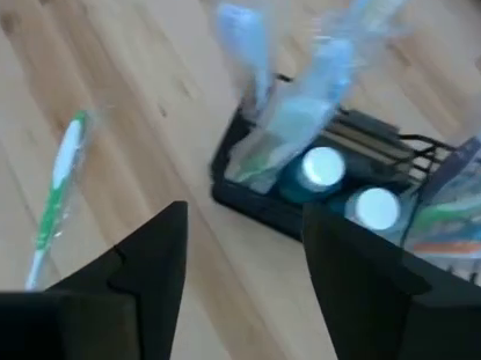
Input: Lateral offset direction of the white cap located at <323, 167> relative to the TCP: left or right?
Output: right
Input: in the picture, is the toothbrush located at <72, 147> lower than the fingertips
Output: no
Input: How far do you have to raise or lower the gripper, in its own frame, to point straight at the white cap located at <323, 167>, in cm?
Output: 2.6 down
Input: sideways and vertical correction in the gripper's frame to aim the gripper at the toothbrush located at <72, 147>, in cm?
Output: 12.7 left, 5.1 down
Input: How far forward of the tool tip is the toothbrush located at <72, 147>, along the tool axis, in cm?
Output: 20.2
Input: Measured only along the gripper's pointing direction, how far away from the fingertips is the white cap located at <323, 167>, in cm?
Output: 9.8
